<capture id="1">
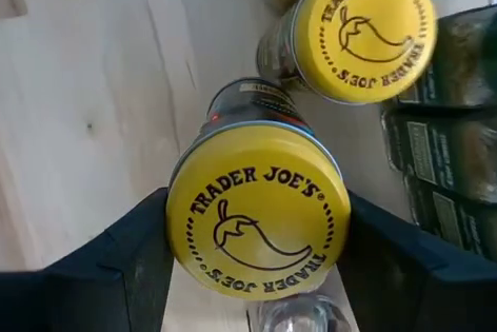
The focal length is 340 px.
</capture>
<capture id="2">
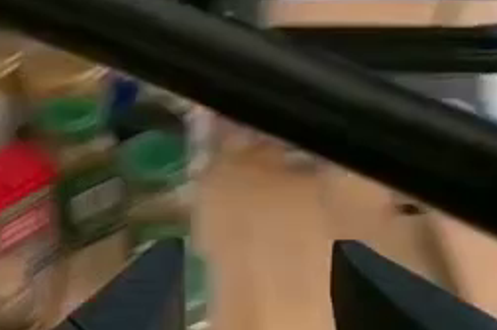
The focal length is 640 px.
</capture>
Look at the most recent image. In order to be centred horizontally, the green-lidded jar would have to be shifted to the right.
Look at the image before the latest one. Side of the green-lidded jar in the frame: right.
